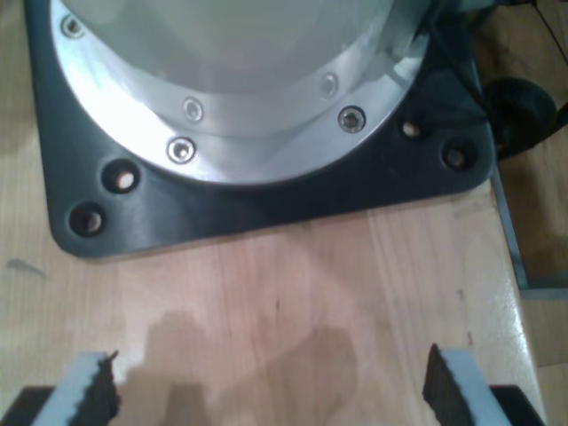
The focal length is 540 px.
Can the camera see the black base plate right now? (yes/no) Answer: Yes.
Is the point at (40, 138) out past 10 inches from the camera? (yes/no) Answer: No.
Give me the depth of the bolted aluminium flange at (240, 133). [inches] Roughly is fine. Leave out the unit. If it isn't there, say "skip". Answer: 6
